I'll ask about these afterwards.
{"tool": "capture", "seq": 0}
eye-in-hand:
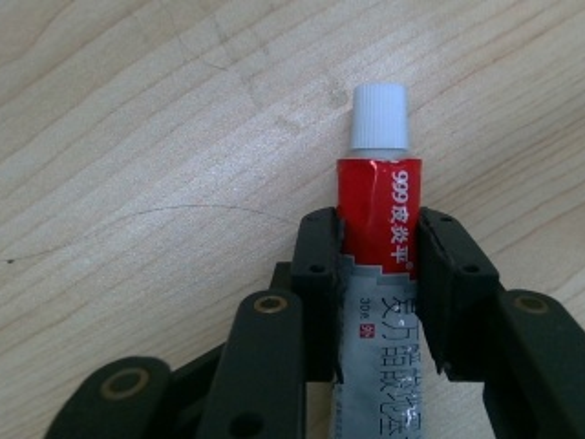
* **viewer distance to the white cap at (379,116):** 3.5 inches
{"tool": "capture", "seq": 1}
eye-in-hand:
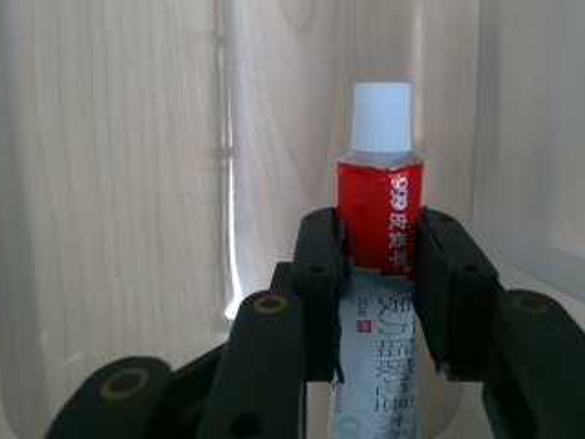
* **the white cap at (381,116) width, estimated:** 0.5 inches
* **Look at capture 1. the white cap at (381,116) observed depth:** 3.6 inches
